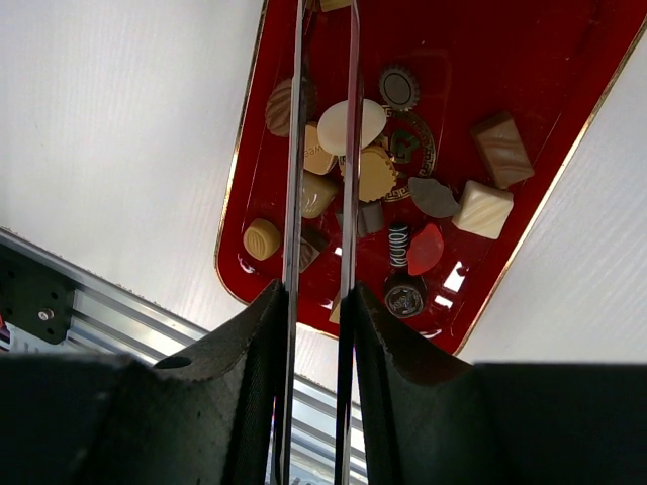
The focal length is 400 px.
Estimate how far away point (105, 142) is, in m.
0.264
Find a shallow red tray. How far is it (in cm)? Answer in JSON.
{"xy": [536, 60], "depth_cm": 19.3}
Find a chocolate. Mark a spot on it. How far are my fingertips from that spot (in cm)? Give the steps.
Where the fingertips would meet: at (317, 289), depth ≈ 14.9 cm
Chocolate: at (497, 138), depth ≈ 19.6 cm
Ahead = object depth - fingertip depth = 19.6 - 14.9 = 4.7 cm
Right of the fingertips ≈ 8.9 cm
Down from the fingertips ≈ -6.9 cm
Straight-line distance = sqrt(ahead^2 + right^2 + down^2) = sqrt(4.7^2 + 8.9^2 + (-6.9)^2) = 12.2 cm
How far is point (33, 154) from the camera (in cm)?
28.0
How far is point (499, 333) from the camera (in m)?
0.256
